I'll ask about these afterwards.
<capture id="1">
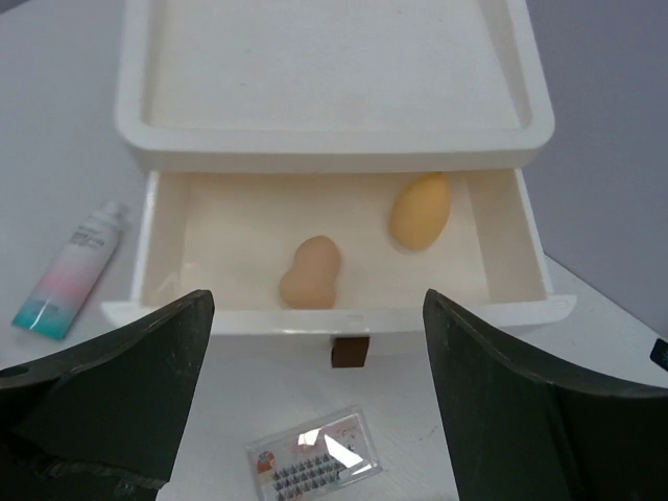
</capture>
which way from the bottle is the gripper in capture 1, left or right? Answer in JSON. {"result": "right"}
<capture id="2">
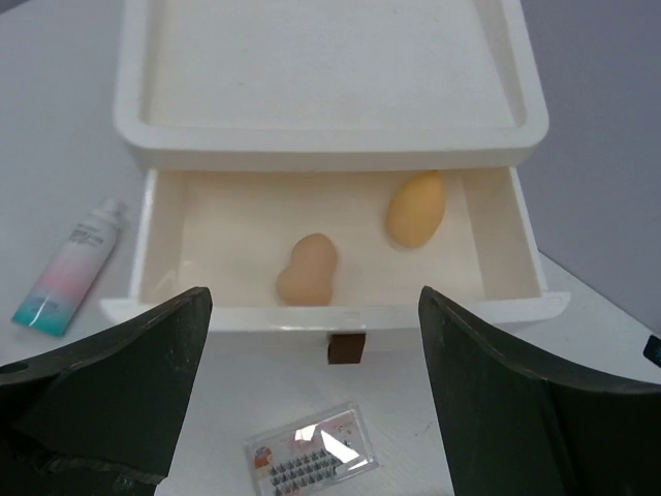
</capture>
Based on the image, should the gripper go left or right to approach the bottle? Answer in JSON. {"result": "left"}
